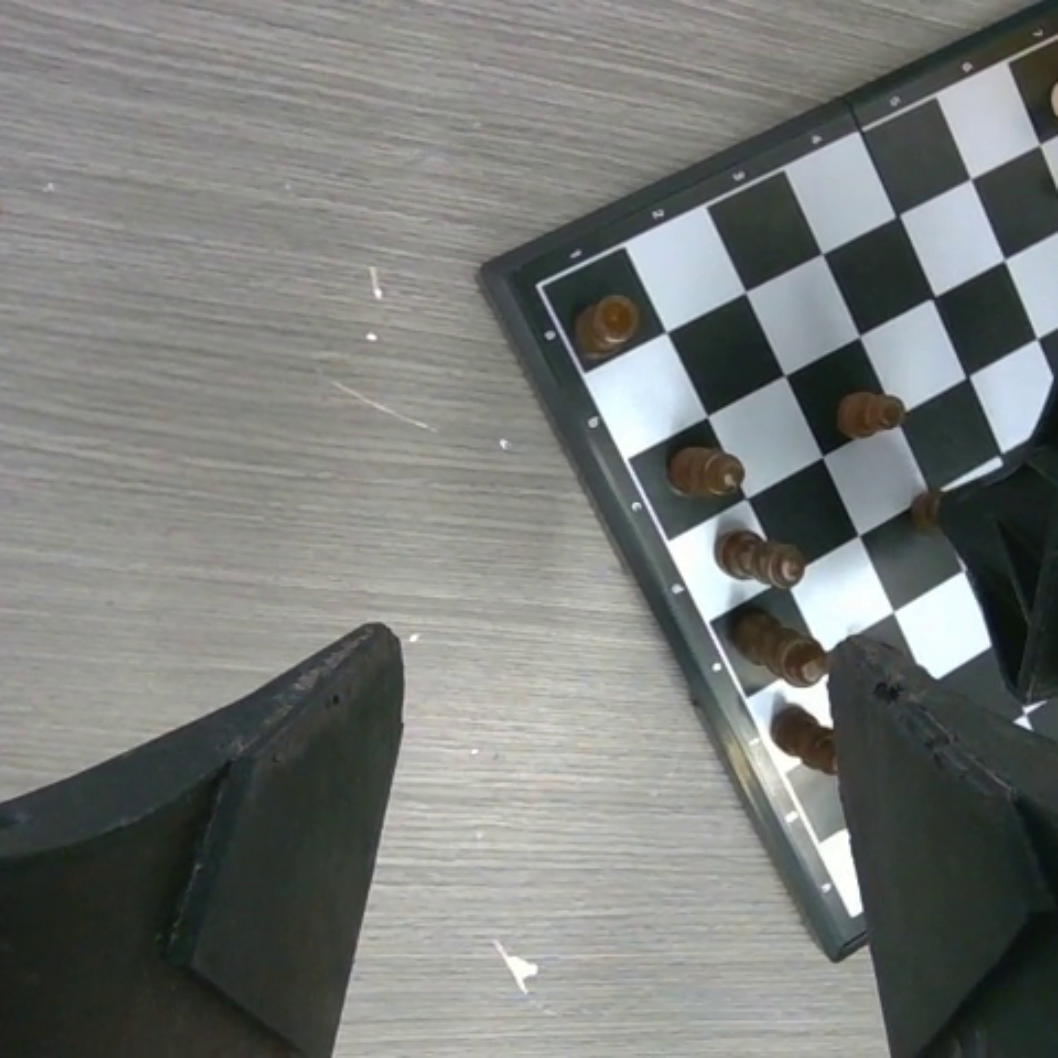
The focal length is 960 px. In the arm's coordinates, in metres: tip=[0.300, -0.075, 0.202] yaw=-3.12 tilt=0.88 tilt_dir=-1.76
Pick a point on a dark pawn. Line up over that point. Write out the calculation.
Dark pawn: pixel (761, 560)
Spot straight below the gripper: (491, 574)
Error right in the image ≈ 0.077 m
Error up in the image ≈ 0.006 m
Image right, in the arm's axes = (cos(yaw), sin(yaw)) = (cos(-3.12), sin(-3.12)) = (-1.000, -0.022)
Image up, in the arm's axes = (-sin(yaw), cos(yaw)) = (0.022, -1.000)
Move = error right × image right + error up × image up = 0.077 × (-1.000, -0.022) + 0.006 × (0.022, -1.000) = (-0.077, -0.008) m
Goal = tip + move = (0.300, -0.075) + (-0.077, -0.008) = (0.223, -0.083) m
Distance to move = √((-0.077)² + (-0.008)²) = 0.077 m
Lined up to begin with (within 0.02 m)? 0.077 ≥ 0.02, so no
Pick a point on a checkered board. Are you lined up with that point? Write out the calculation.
Checkered board: pixel (878, 254)
Spot straight below the gripper: (491, 574)
Error right in the image ≈ 0.133 m
Error up in the image ≈ 0.111 m
Image right, in the arm's axes = (cos(yaw), sin(yaw)) = (cos(-3.12), sin(-3.12)) = (-1.000, -0.022)
Image up, in the arm's axes = (-sin(yaw), cos(yaw)) = (0.022, -1.000)
Move = error right × image right + error up × image up = 0.133 × (-1.000, -0.022) + 0.111 × (0.022, -1.000) = (-0.131, -0.114) m
Goal = tip + move = (0.300, -0.075) + (-0.131, -0.114) = (0.169, -0.189) m
Distance to move = √((-0.131)² + (-0.114)²) = 0.174 m
Lined up (within 0.02 m)? 0.174 ≥ 0.02, so no
